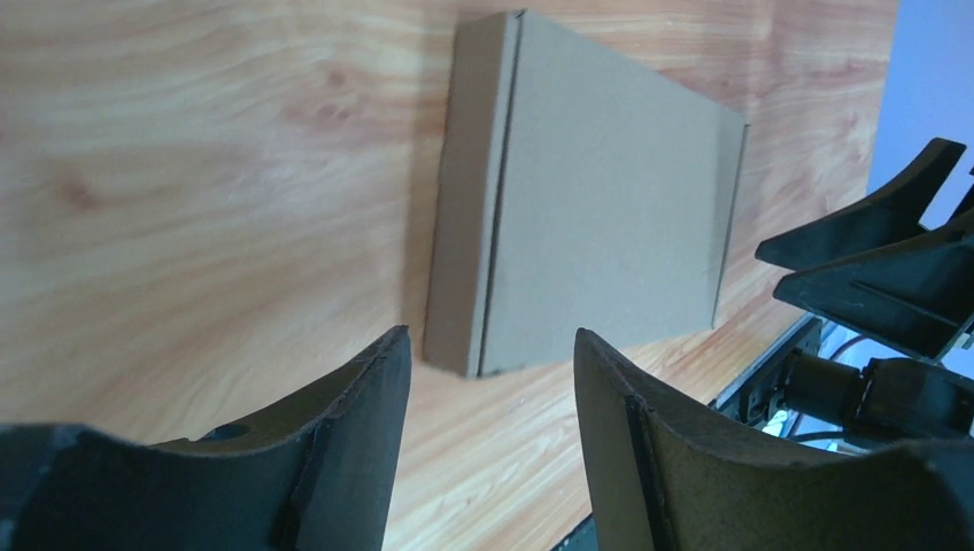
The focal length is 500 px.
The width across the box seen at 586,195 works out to 13.3 centimeters.
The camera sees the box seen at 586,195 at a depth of 21.0 centimeters.
